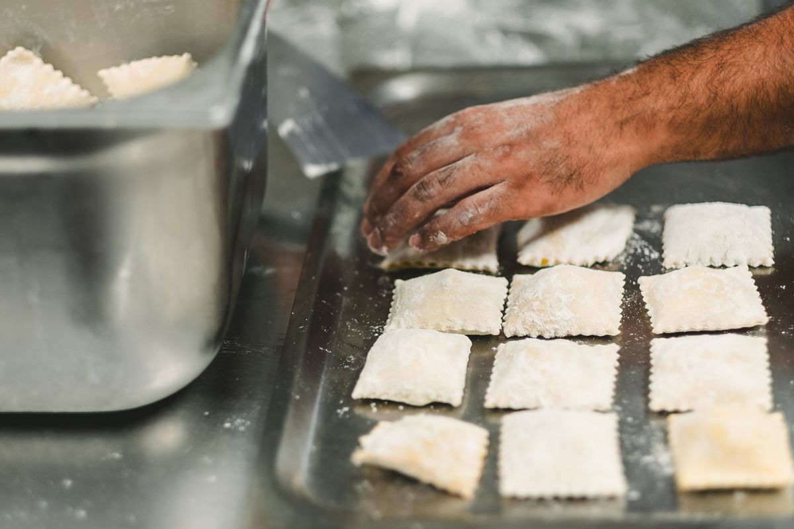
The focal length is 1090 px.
Q: The square ravioli at <553, 374> — how long is it? (in cm)
A: 6 centimeters
Q: So how far away from us is the square ravioli at <553, 374> in this picture? (in cm)
A: 52 centimeters
